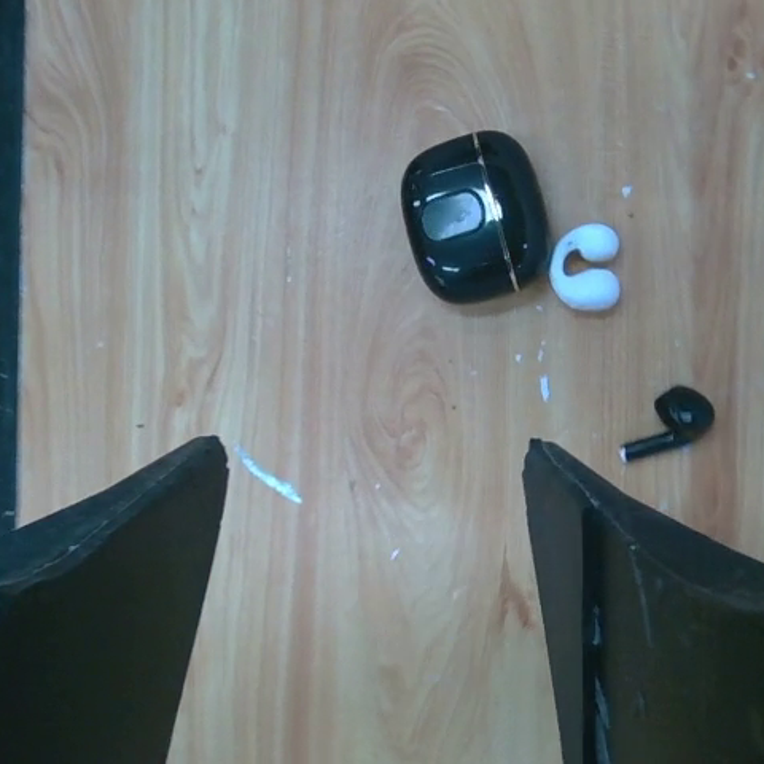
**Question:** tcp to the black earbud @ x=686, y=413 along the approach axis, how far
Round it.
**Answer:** approx. 5 centimetres

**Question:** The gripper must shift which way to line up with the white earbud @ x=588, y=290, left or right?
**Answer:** right

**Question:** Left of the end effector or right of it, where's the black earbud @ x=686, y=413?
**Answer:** right

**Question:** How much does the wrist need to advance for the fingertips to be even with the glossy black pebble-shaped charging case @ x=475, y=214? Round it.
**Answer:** approx. 10 centimetres

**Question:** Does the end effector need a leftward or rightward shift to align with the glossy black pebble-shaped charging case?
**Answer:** right

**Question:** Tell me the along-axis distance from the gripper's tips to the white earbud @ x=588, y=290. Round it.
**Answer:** approx. 8 centimetres

